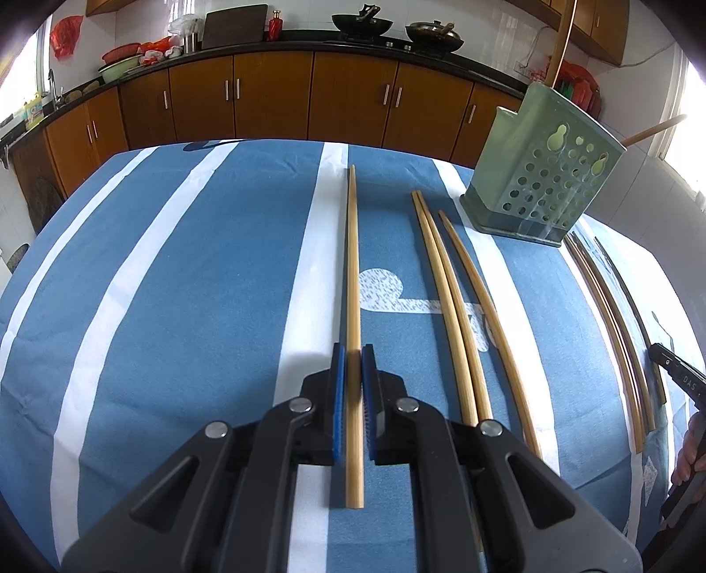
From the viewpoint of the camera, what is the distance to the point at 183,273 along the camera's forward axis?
0.477 ft

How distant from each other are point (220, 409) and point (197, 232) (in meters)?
0.126

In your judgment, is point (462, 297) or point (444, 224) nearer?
point (462, 297)

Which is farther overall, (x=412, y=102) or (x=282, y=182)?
(x=412, y=102)

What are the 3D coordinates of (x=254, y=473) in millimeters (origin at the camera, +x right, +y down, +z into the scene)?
(-22, 42, 48)

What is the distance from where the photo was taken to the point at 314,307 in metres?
0.145

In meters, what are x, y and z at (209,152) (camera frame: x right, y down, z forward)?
(-0.163, -0.154, 0.250)

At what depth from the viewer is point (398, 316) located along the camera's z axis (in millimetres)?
149

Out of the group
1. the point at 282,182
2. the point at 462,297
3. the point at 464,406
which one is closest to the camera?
the point at 464,406

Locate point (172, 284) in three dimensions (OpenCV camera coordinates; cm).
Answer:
(-10.9, -0.2, 13.9)

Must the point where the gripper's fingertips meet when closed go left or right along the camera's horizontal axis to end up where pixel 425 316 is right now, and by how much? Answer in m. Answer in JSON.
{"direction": "right", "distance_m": 0.042}

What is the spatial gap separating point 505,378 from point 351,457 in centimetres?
9.6

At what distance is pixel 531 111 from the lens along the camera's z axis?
0.129m

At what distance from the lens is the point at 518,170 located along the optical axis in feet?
0.549

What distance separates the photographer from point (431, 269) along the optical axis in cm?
17.7

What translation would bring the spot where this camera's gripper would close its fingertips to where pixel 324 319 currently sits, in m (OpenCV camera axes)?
(-0.014, -0.018, 0.011)

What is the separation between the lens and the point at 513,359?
0.134 metres

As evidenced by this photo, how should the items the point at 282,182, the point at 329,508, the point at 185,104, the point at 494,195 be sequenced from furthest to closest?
1. the point at 185,104
2. the point at 282,182
3. the point at 494,195
4. the point at 329,508

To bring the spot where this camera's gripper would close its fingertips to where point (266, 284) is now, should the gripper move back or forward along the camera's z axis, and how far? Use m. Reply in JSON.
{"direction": "forward", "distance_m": 0.019}

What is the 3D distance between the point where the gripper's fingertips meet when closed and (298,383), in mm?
30

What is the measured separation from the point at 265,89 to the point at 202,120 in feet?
1.229

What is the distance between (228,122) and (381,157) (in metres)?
1.223

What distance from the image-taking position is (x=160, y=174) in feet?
0.708

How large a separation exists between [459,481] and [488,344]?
0.115 metres

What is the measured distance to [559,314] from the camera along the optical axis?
16.9 centimetres

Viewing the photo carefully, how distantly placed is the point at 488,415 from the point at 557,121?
19.9 cm

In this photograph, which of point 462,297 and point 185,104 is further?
point 185,104
